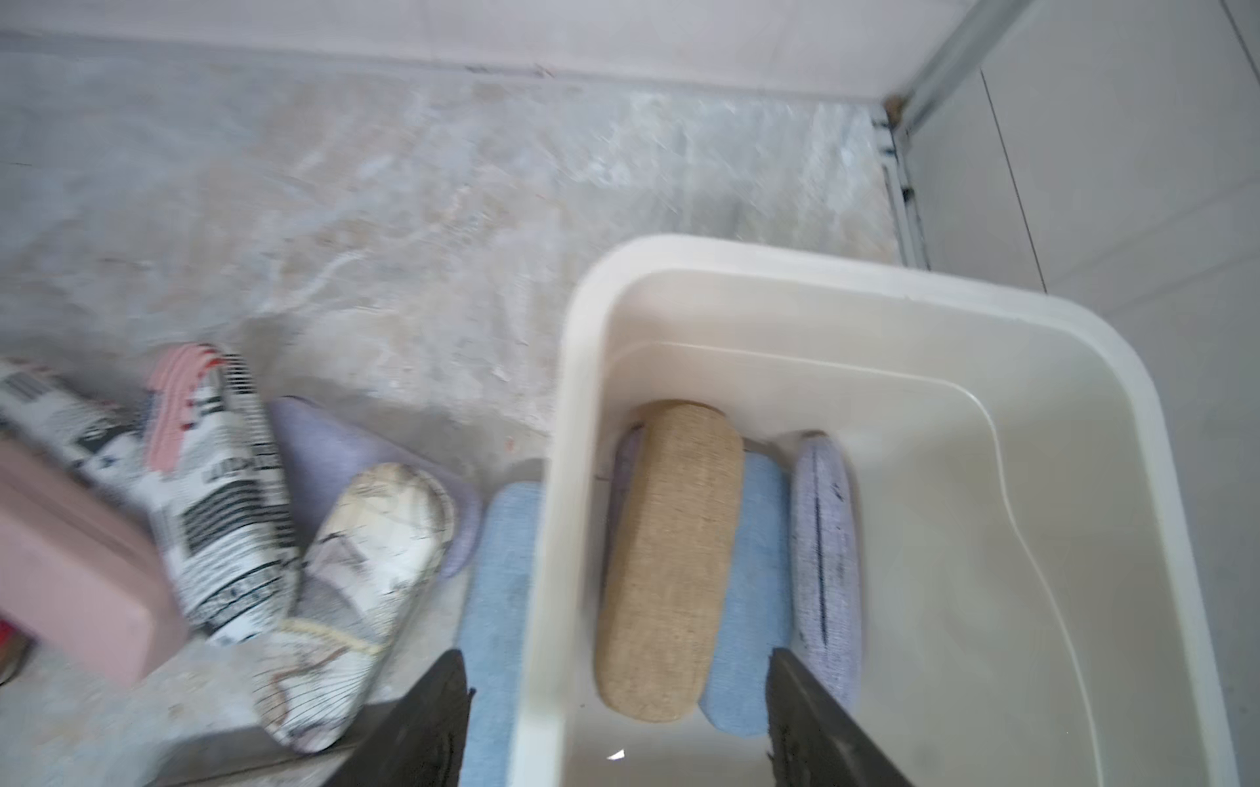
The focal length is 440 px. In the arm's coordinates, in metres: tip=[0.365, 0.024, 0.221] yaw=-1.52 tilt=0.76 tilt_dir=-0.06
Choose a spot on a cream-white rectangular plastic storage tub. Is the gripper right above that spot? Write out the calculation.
Cream-white rectangular plastic storage tub: at (546, 578)
Going straight down, the gripper lands at: (579, 594)
Error right in the image ≈ -0.016 m
Error up in the image ≈ 0.016 m
Image right, in the arm's axes = (cos(yaw), sin(yaw)) = (cos(-1.52), sin(-1.52)) = (0.051, -0.999)
Image up, in the arm's axes = (-sin(yaw), cos(yaw)) = (0.999, 0.051)
Move = error right * image right + error up * image up = -0.016 * (0.051, -0.999) + 0.016 * (0.999, 0.051) = (0.015, 0.017) m
Goal = tip + move = (0.365, 0.024) + (0.015, 0.017) = (0.380, 0.041) m
Length of the move = sqrt(0.015^2 + 0.017^2) = 0.023 m
Lined up (within 0.02 m)? 0.023 >= 0.02, so no
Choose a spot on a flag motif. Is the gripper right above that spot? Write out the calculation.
Flag motif: at (211, 490)
Going straight down, the gripper lands at: (579, 594)
Error right in the image ≈ -0.193 m
Error up in the image ≈ 0.051 m
Image right, in the arm's axes = (cos(yaw), sin(yaw)) = (cos(-1.52), sin(-1.52)) = (0.051, -0.999)
Image up, in the arm's axes = (-sin(yaw), cos(yaw)) = (0.999, 0.051)
Move = error right * image right + error up * image up = -0.193 * (0.051, -0.999) + 0.051 * (0.999, 0.051) = (0.041, 0.195) m
Goal = tip + move = (0.365, 0.024) + (0.041, 0.195) = (0.406, 0.219) m
Length of the move = sqrt(0.041^2 + 0.195^2) = 0.199 m
Lined up (within 0.02 m)? 0.199 >= 0.02, so no
